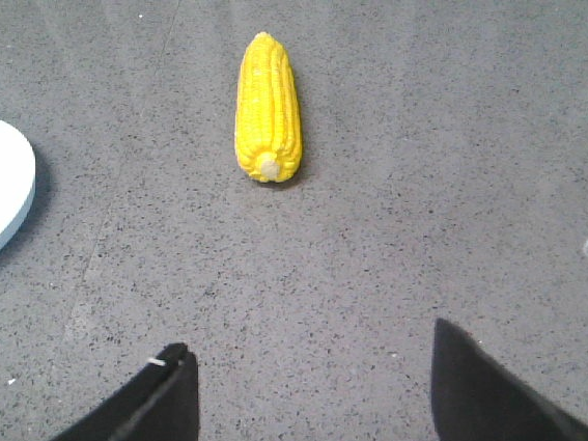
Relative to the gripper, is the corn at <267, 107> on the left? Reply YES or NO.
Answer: YES
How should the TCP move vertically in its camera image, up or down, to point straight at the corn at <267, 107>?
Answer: up
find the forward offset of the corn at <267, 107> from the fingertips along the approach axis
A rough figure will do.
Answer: 291 mm
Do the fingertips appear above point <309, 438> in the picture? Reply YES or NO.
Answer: YES
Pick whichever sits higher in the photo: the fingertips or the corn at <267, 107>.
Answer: the corn at <267, 107>
